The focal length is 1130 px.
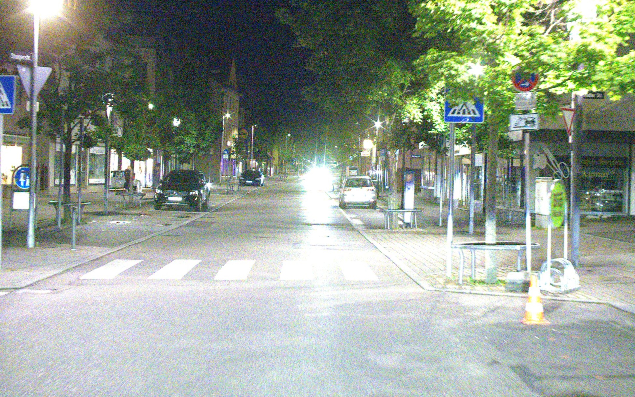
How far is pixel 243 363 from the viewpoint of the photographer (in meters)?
9.55

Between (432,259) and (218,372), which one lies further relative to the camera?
(432,259)

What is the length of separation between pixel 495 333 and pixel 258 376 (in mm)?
3391

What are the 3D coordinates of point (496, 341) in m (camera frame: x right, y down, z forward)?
(1.74, 1.40, 10.86)

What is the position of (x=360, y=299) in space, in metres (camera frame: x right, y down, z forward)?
(0.58, 1.35, 14.63)

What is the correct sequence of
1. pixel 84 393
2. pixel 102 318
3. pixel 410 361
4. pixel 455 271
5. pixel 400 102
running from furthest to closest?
1. pixel 400 102
2. pixel 455 271
3. pixel 102 318
4. pixel 410 361
5. pixel 84 393

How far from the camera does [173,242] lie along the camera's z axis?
2682 centimetres

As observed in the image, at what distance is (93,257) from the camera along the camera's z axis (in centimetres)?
2143

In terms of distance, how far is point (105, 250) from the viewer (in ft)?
77.4

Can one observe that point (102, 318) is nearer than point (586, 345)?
No

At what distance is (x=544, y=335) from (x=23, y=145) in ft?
152

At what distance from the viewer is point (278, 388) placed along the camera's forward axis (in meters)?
8.43

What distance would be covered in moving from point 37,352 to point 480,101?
887cm

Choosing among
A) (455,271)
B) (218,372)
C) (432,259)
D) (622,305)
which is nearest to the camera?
(218,372)

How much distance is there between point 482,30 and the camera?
1550cm

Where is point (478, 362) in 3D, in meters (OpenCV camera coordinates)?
(1.39, 1.41, 9.62)

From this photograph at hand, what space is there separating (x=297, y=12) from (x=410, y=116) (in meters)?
5.00

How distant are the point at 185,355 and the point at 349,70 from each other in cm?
2283

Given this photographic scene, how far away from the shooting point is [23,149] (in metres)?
54.5

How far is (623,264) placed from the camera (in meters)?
19.5

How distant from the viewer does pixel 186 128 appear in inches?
2377

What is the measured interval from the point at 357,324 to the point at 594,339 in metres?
2.52

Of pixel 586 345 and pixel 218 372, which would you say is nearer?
pixel 218 372
